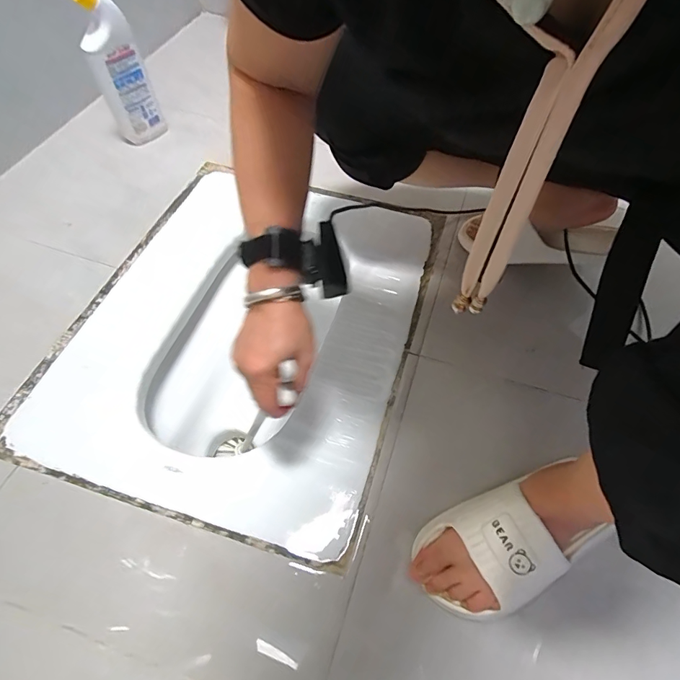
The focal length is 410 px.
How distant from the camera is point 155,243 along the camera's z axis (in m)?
0.673

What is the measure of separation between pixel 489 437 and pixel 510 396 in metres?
0.068

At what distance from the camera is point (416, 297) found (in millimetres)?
605

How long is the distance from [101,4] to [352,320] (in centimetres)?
59.2

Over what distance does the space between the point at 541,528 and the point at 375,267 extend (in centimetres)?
40.9

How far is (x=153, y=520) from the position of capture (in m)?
0.450

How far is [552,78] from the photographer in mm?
163

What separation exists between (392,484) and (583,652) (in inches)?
9.54

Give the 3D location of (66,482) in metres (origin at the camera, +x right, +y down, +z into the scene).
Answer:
(-0.303, 0.159, 0.476)

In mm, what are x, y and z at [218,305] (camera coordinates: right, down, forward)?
(-200, -57, 700)

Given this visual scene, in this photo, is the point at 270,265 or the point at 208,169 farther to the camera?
the point at 208,169

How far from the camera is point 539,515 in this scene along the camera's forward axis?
367 mm

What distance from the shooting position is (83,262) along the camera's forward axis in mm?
657

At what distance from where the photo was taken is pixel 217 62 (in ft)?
3.687

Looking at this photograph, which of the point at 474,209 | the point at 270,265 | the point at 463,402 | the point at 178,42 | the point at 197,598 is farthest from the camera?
the point at 178,42

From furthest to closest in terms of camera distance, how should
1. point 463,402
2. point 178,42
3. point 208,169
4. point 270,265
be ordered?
point 178,42, point 208,169, point 463,402, point 270,265

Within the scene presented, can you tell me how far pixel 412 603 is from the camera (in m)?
0.401

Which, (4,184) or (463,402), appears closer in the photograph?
(463,402)

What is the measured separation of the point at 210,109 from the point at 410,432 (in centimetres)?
105.5

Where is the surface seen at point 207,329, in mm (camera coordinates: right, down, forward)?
(-212, -17, 682)

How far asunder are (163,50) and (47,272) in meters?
0.668

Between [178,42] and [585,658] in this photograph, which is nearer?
[585,658]

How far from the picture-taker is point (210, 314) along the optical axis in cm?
68.9
